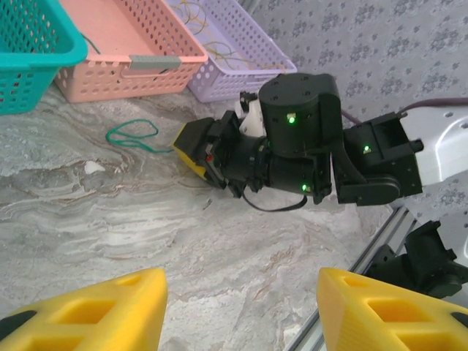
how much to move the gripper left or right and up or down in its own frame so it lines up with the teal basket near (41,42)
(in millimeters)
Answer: Left by 217 millimeters, up by 70 millimeters.
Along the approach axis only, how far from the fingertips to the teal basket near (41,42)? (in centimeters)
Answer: 26.8 centimeters.
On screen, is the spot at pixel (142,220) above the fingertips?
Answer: Yes.
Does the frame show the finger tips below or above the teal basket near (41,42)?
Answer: Below.
